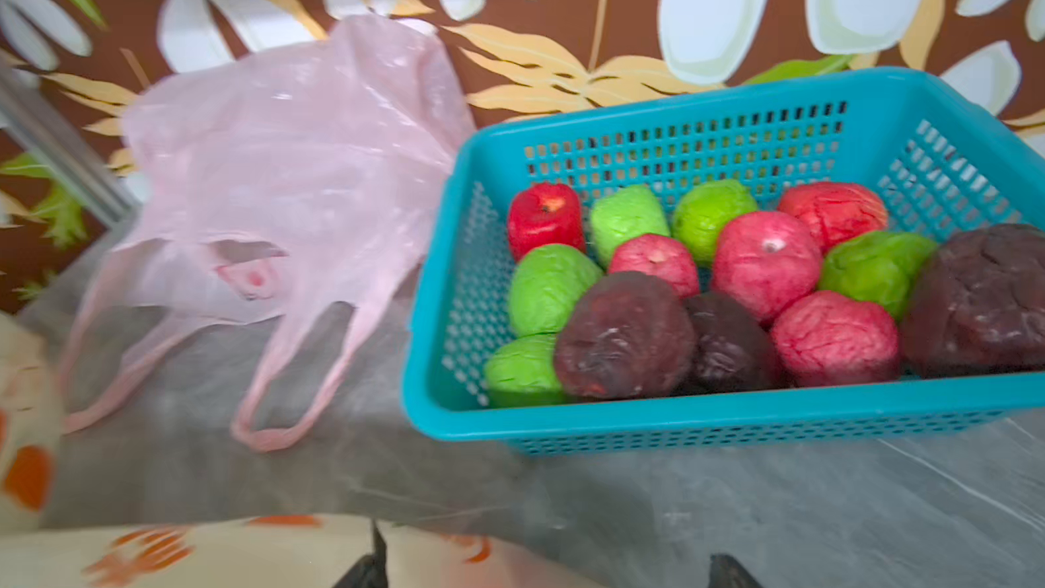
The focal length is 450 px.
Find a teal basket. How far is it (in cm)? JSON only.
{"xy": [882, 130], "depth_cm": 33.9}
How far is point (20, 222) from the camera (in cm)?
54.3
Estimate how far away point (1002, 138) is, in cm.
26.4
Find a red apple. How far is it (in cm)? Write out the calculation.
Location: (543, 220)
Edge pixels: (507, 225), (581, 214)
Span in the image = sqrt((581 - 507)**2 + (225 - 214)**2) = 75 px
Real span ~ 5.8 cm
Depth = focal length * real span / span in the image = 450 * 5.8 / 75 = 34.8 cm
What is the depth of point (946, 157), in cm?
29.5
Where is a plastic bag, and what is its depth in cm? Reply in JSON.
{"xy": [296, 149], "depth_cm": 36.8}
